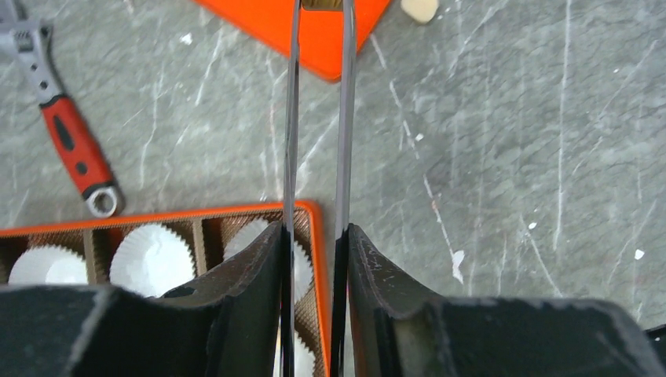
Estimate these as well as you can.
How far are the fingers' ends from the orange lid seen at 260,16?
0.284 meters

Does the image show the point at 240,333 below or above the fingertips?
below

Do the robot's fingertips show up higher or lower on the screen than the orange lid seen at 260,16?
lower

